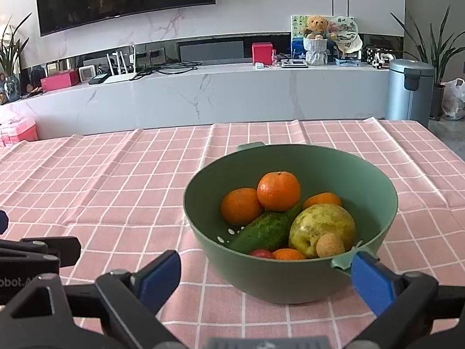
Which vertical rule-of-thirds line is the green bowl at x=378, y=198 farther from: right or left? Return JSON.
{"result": "left"}
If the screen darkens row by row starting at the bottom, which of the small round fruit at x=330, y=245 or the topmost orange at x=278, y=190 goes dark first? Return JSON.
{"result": "the small round fruit"}
